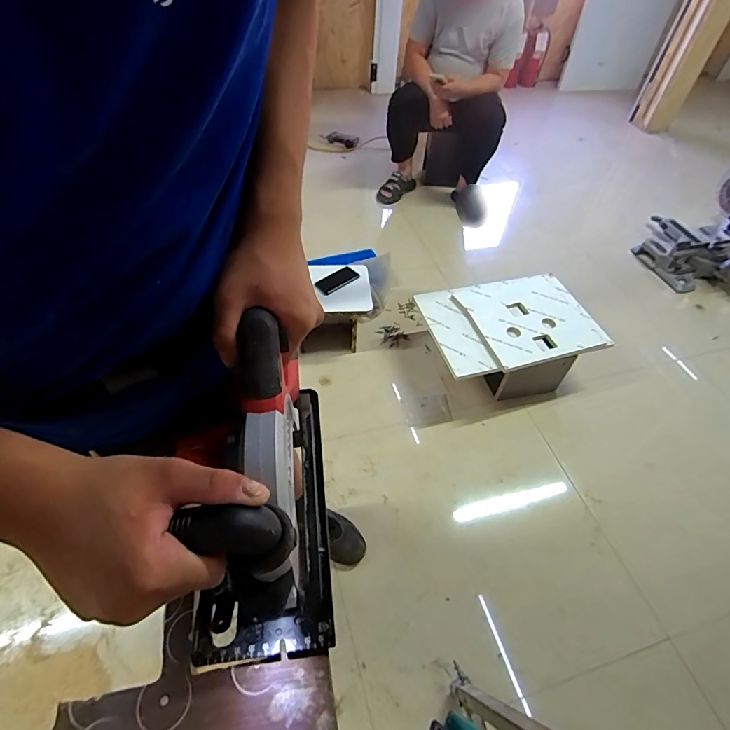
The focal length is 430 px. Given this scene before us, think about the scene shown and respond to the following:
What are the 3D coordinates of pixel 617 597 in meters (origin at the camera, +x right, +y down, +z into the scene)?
(0.692, 0.638, 1.174)

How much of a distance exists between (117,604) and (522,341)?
143.0 centimetres

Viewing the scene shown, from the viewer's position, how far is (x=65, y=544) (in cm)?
22.5

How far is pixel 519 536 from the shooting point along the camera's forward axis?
130.0 cm

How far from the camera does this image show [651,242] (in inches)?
86.61

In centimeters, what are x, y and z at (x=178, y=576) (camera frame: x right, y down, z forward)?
(-9.9, 11.2, 22.7)

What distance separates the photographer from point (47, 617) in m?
1.092

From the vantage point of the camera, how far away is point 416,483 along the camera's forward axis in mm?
1381

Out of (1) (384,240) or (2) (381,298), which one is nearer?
(2) (381,298)

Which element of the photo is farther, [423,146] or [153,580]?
[423,146]

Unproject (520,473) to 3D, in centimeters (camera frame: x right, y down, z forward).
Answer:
(51.5, 36.2, 142.3)

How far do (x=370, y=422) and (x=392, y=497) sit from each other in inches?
10.77

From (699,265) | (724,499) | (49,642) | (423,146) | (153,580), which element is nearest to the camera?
(153,580)

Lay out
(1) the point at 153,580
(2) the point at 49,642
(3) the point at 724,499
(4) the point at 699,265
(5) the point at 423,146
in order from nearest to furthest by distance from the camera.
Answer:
(1) the point at 153,580 < (2) the point at 49,642 < (3) the point at 724,499 < (4) the point at 699,265 < (5) the point at 423,146

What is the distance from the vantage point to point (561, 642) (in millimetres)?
1129

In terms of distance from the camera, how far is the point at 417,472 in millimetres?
1400

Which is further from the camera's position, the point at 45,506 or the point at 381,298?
the point at 381,298

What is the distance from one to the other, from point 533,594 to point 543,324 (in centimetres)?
86.5

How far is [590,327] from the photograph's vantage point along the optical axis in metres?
1.499

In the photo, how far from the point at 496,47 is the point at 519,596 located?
228.0 cm

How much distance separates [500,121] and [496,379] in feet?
4.351

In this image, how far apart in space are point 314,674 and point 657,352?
2.246 metres

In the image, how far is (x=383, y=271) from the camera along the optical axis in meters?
1.855
